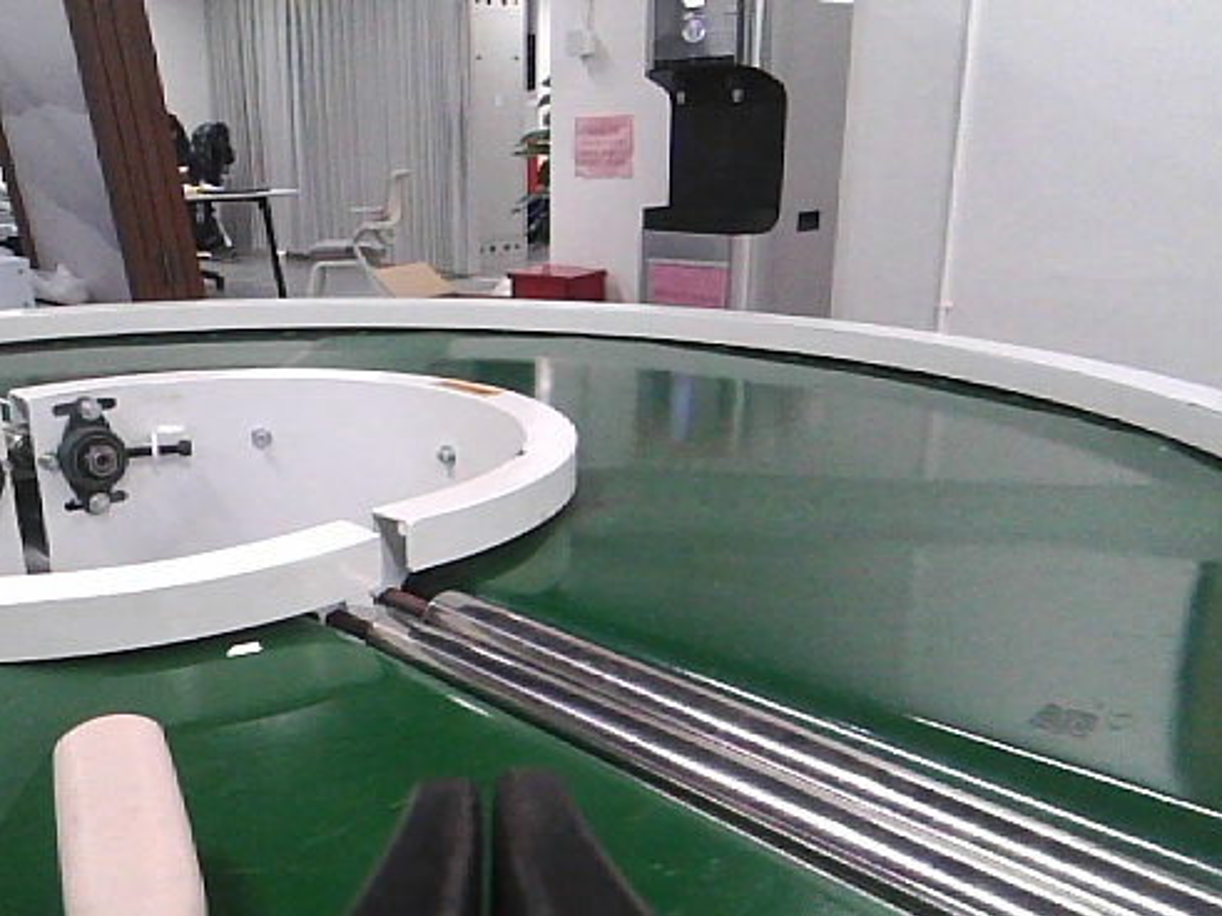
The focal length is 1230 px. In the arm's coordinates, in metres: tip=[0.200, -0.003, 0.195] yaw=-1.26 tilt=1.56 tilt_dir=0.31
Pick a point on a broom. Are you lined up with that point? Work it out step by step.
Broom: pixel (130, 909)
Where the gripper would land if lowered straight down: (477, 865)
Gap right in the image ≈ -0.099 m
Gap up in the image ≈ 0.190 m (measured parallel to the ground, though from here the point appears below the landing spot)
Image right, in the arm's axes = (cos(yaw), sin(yaw)) = (cos(-1.26), sin(-1.26)) = (0.306, -0.952)
Image up, in the arm's axes = (-sin(yaw), cos(yaw)) = (0.952, 0.306)
Move = gap right × image right + gap up × image up = -0.099 × (0.306, -0.952) + 0.190 × (0.952, 0.306) = (0.151, 0.152) m
Goal = tip + move = (0.200, -0.003) + (0.151, 0.152) = (0.351, 0.149) m
Length of the move = √(0.151² + 0.152²) = 0.214 m
Lined up (within 0.02 m)? 0.214 ≥ 0.02, so no
